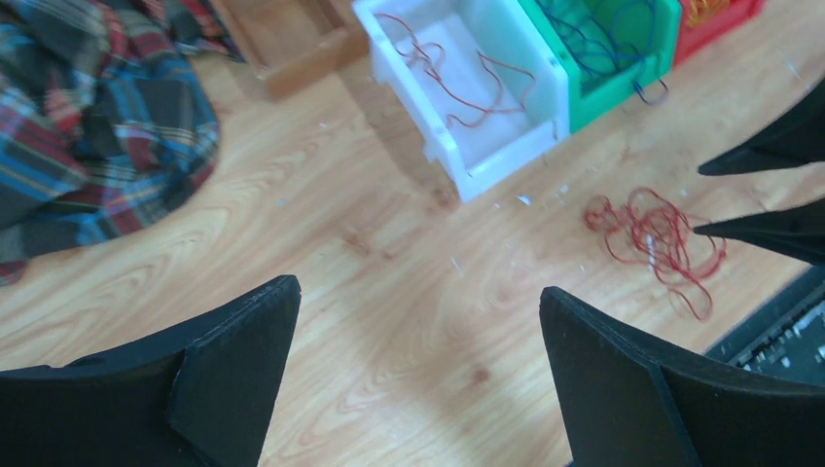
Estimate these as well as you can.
Q1. If I push the red bin at x=711, y=26 from its left side, will it move away from the centre or toward the centre of the photo?
A1. away from the centre

Q2. If the plaid cloth at x=110, y=121 were shoved to the left across the picture, would it head toward the edge or the middle?
A2. the edge

